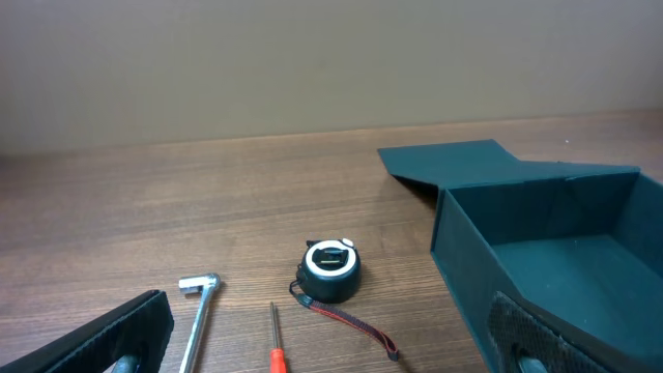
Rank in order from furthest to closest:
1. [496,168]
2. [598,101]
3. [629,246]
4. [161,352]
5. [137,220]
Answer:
[598,101], [496,168], [137,220], [629,246], [161,352]

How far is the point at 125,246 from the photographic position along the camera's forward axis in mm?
373

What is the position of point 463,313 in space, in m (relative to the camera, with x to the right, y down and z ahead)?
(0.110, 0.106, 0.282)

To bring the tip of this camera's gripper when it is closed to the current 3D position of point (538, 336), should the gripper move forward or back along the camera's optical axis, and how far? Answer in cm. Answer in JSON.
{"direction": "back", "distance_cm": 2.1}

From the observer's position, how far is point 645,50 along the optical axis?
1.942 feet

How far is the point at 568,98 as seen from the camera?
63.2 cm

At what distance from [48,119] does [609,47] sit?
977 mm

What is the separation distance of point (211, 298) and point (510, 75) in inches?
23.50

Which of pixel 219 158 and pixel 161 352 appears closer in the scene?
pixel 161 352

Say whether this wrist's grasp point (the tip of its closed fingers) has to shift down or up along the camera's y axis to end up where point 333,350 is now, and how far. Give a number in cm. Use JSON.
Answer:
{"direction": "down", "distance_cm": 9.3}

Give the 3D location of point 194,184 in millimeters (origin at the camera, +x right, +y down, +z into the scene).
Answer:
(-199, -4, 481)

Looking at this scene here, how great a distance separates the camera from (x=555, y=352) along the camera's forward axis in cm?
6.9

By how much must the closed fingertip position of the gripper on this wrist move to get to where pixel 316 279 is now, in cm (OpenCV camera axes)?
(-1.3, 4.4, 18.9)

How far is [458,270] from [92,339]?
0.901 ft

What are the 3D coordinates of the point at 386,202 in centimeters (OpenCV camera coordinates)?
(6.8, 1.9, 42.5)

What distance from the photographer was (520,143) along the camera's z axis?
21.65 inches

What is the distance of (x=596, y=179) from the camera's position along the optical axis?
31.6cm

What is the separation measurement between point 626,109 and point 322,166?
2.048ft

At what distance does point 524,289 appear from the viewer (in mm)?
301

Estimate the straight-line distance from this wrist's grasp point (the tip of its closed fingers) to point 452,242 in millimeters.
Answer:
230

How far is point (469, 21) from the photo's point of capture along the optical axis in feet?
1.76

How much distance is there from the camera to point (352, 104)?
59.9 cm

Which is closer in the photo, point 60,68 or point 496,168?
point 496,168

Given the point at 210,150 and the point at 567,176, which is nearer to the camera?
the point at 567,176

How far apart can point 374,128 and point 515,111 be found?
0.900 feet

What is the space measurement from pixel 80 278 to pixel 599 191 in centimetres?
52.1

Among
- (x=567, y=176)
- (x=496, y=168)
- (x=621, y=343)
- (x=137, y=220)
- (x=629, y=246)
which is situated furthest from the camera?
(x=496, y=168)
